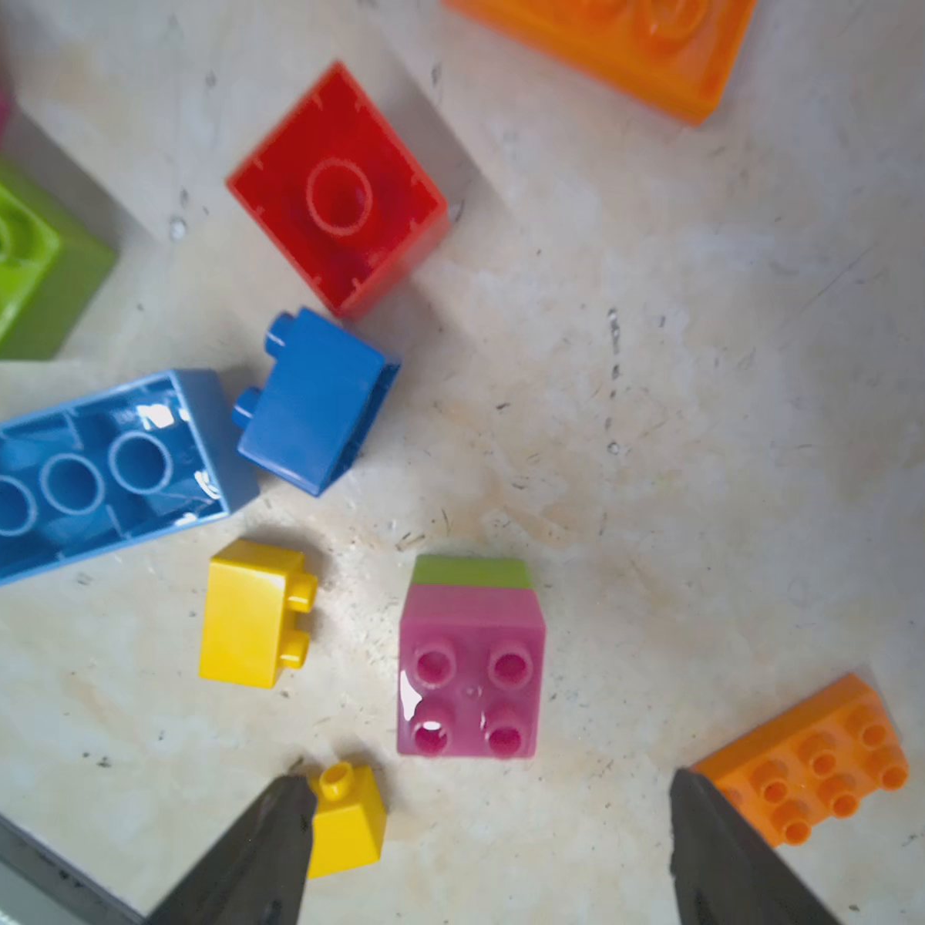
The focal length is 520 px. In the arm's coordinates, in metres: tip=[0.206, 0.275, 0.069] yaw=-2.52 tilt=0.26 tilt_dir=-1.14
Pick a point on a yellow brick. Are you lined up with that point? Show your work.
Yellow brick: pixel (264, 589)
Where the gripper would land: (492, 722)
Error right in the image ≈ -0.056 m
Error up in the image ≈ 0.020 m
Image right, in the arm's axes = (cos(yaw), sin(yaw)) = (cos(-2.52), sin(-2.52)) = (-0.813, -0.582)
Image up, in the arm's axes = (-sin(yaw), cos(yaw)) = (0.582, -0.813)
Move = error right * image right + error up * image up = -0.056 * (-0.813, -0.582) + 0.020 * (0.582, -0.813) = (0.057, 0.016) m
Target = tip + move = (0.206, 0.275) + (0.057, 0.016) = (0.263, 0.291) m
Length of the move = sqrt(0.057^2 + 0.016^2) = 0.059 m
Lined up (within 0.02 m)? 0.059 >= 0.02, so no
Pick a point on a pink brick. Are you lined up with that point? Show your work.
Pink brick: pixel (469, 630)
Where the gripper would land: (492, 722)
Error right in the image ≈ -0.005 m
Error up in the image ≈ 0.019 m
Image right, in the arm's axes = (cos(yaw), sin(yaw)) = (cos(-2.52), sin(-2.52)) = (-0.813, -0.582)
Image up, in the arm's axes = (-sin(yaw), cos(yaw)) = (0.582, -0.813)
Move = error right * image right + error up * image up = -0.005 * (-0.813, -0.582) + 0.019 * (0.582, -0.813) = (0.015, -0.013) m
Target = tip + move = (0.206, 0.275) + (0.015, -0.013) = (0.221, 0.262) m
Length of the move = sqrt(0.015^2 + (-0.013)^2) = 0.01985 m
Lined up (within 0.02 m)? 0.01985 < 0.02, so yes
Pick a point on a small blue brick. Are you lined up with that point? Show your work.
Small blue brick: pixel (305, 418)
Where the gripper would land: (492, 722)
Error right in the image ≈ -0.038 m
Error up in the image ≈ 0.060 m
Image right, in the arm's axes = (cos(yaw), sin(yaw)) = (cos(-2.52), sin(-2.52)) = (-0.813, -0.582)
Image up, in the arm's axes = (-sin(yaw), cos(yaw)) = (0.582, -0.813)
Move = error right * image right + error up * image up = -0.038 * (-0.813, -0.582) + 0.060 * (0.582, -0.813) = (0.066, -0.027) m
Target = tip + move = (0.206, 0.275) + (0.066, -0.027) = (0.272, 0.248) m
Length of the move = sqrt(0.066^2 + (-0.027)^2) = 0.071 m
Lined up (within 0.02 m)? 0.071 >= 0.02, so no
